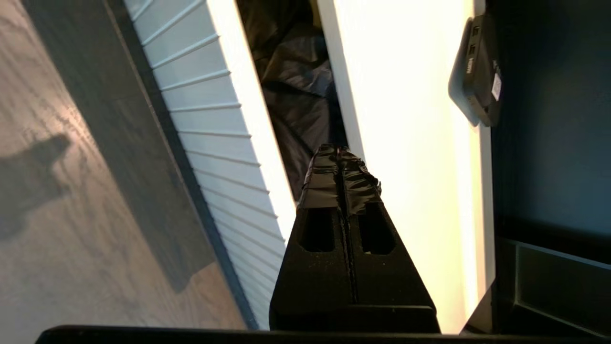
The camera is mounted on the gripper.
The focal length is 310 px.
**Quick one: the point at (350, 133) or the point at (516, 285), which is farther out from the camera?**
The point at (516, 285).

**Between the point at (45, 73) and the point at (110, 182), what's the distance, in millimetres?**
~184 millimetres.

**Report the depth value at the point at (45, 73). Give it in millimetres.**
~446 millimetres.

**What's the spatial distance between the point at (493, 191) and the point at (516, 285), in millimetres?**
~385 millimetres.

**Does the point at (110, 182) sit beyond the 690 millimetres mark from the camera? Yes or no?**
No.

